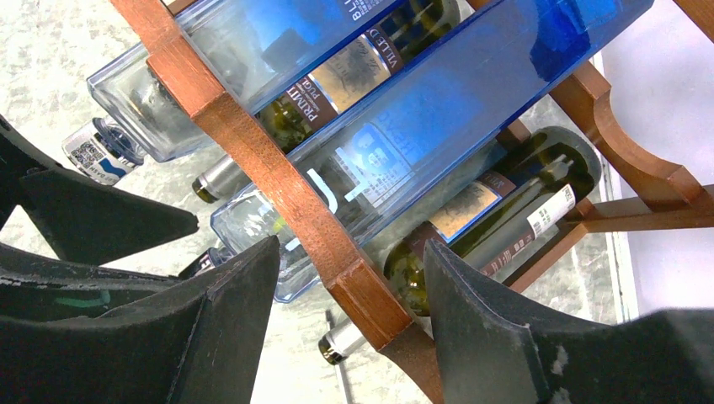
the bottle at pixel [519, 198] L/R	Right
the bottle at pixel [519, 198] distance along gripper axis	11.5 cm
